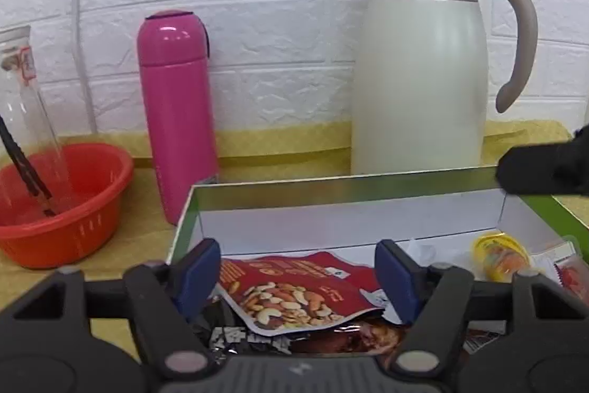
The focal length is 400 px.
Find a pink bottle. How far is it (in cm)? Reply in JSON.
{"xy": [172, 43], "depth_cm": 30.1}
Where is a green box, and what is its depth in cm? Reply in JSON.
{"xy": [445, 208], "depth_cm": 32.0}
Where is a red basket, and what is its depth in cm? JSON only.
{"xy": [99, 168], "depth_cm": 38.0}
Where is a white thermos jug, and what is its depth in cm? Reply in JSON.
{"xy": [422, 55], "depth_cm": 29.9}
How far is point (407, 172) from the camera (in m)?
0.31
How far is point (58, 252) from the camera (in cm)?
27.6
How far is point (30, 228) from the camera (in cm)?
24.2
